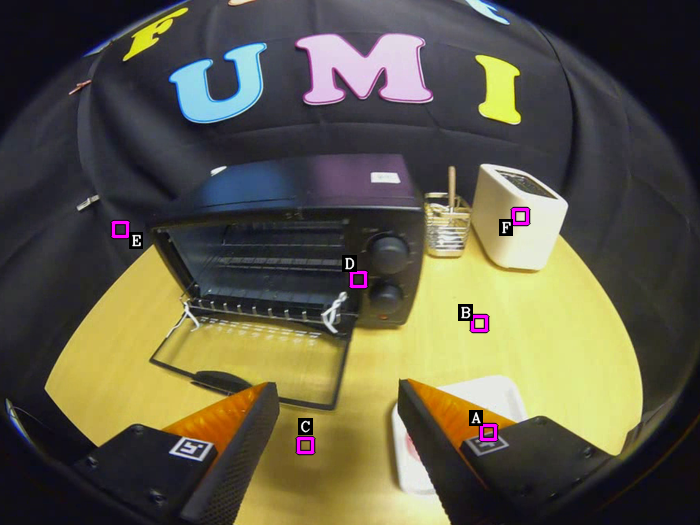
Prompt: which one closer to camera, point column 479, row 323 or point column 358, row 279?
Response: point column 358, row 279

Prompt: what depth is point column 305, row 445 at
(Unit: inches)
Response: 8.2 inches

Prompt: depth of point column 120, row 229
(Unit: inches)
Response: 27.5 inches

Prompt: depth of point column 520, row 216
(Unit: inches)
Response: 13.9 inches

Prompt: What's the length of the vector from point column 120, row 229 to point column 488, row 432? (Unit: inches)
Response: 45.7 inches

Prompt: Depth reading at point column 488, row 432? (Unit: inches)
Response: 2.7 inches

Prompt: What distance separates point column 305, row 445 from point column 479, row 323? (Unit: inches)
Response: 11.6 inches

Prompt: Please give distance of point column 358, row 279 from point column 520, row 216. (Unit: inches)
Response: 11.8 inches

